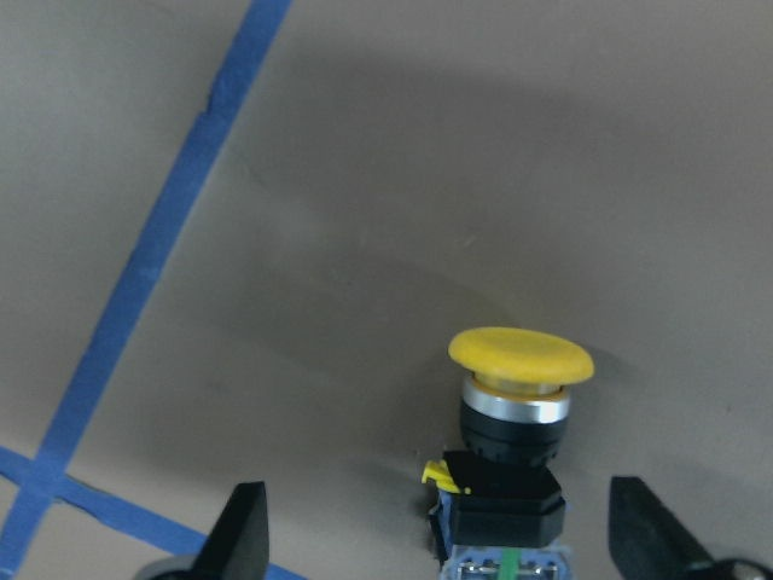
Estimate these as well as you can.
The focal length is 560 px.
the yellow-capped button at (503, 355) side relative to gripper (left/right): right
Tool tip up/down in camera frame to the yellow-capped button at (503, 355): up
